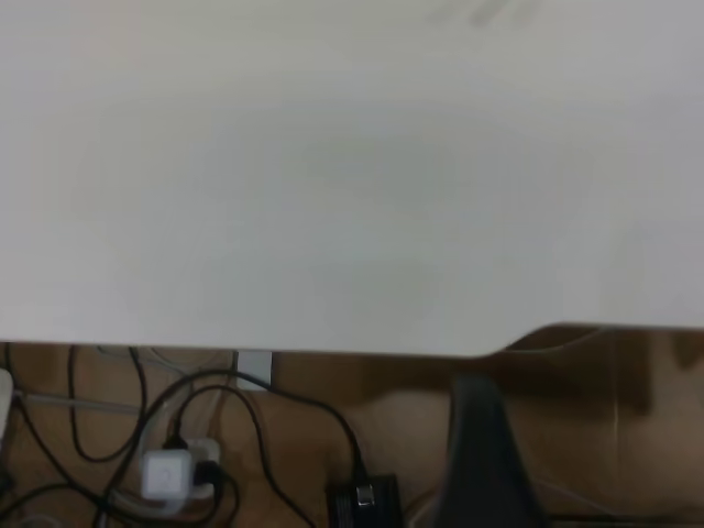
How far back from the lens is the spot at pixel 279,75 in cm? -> 47.8 centimetres
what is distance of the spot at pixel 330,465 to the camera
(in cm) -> 117.1 centimetres
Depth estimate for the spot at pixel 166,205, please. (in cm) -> 45.7 centimetres
